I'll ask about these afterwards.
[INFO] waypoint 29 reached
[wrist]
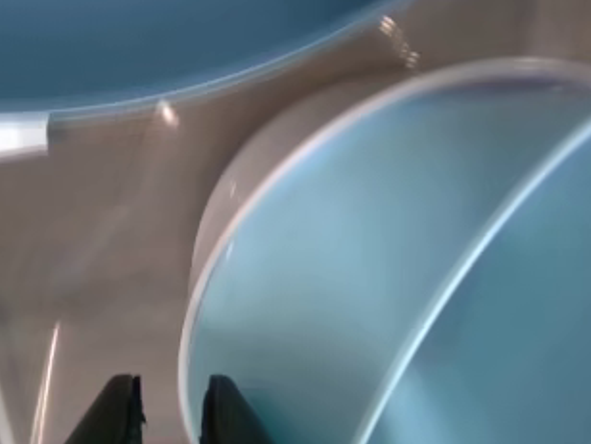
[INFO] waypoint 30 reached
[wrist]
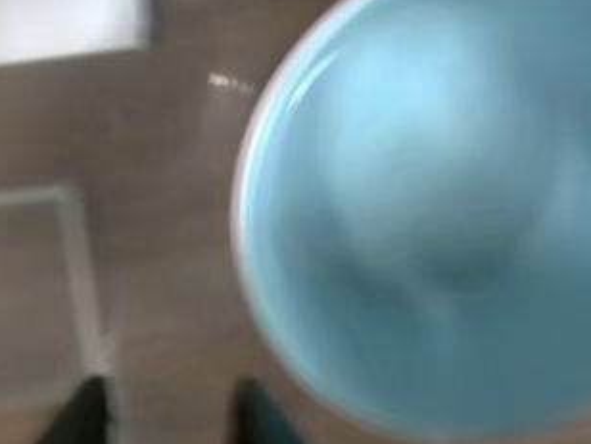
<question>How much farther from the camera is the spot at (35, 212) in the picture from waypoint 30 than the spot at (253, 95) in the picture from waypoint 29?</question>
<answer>25 millimeters</answer>
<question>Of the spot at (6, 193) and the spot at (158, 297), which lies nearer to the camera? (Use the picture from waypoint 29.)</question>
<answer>the spot at (6, 193)</answer>
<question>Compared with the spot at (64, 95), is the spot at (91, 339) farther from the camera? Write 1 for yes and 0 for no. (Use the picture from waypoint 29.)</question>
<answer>1</answer>
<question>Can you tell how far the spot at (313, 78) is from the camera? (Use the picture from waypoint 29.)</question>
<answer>168 millimeters</answer>
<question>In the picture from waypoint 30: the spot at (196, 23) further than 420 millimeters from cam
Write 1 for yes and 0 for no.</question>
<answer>0</answer>
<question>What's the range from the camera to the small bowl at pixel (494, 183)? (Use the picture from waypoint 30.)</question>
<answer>201 millimeters</answer>
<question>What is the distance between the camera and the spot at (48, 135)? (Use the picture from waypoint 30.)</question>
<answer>183 millimeters</answer>
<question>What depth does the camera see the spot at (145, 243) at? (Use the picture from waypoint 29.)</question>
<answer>172 millimeters</answer>
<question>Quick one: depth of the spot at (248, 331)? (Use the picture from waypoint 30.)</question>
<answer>221 millimeters</answer>
